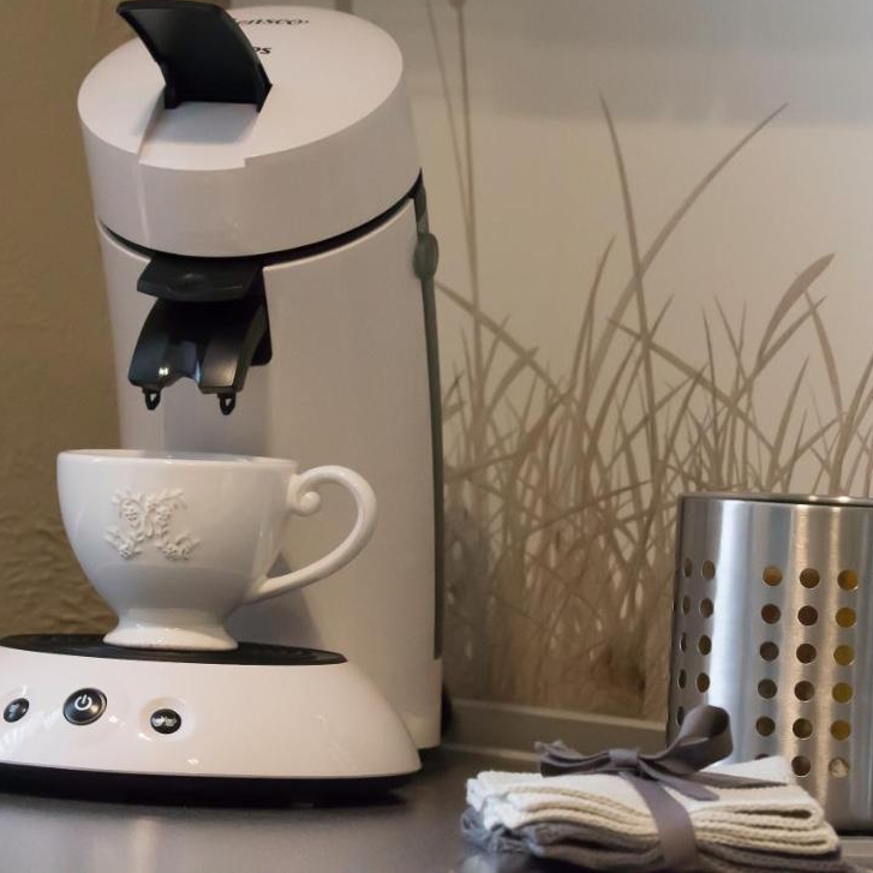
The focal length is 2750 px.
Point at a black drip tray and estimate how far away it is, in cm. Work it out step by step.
Position in the image: (175, 653)
Opposite edges: (0, 641), (344, 659)
Size in the image = sqrt((344 - 0)^2 + (659 - 641)^2) = 344 px
Real size: about 13.9 cm
Distance = focal length * real size / size in the image = 2750 * 13.9 / 344 = 111.1 cm
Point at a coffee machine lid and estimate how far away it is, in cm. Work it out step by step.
Position in the image: (245, 129)
Opposite edges: (85, 135), (408, 120)
Size in the image = sqrt((408 - 85)^2 + (135 - 120)^2) = 323 px
Real size: about 13.4 cm
Distance = focal length * real size / size in the image = 2750 * 13.4 / 323 = 114.1 cm
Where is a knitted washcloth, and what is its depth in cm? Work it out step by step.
Position in the image: (634, 821)
Opposite edges: (468, 800), (831, 827)
Size in the image = sqrt((831 - 468)^2 + (827 - 800)^2) = 364 px
Real size: about 12.7 cm
Distance = focal length * real size / size in the image = 2750 * 12.7 / 364 = 95.9 cm
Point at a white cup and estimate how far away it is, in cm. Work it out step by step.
Position in the image: (193, 537)
Opposite edges: (70, 543), (371, 527)
Size in the image = sqrt((371 - 70)^2 + (543 - 527)^2) = 301 px
Real size: about 12.2 cm
Distance = focal length * real size / size in the image = 2750 * 12.2 / 301 = 111.5 cm
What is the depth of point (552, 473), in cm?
135.7
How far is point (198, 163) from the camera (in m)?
1.124
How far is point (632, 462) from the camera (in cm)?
133.5
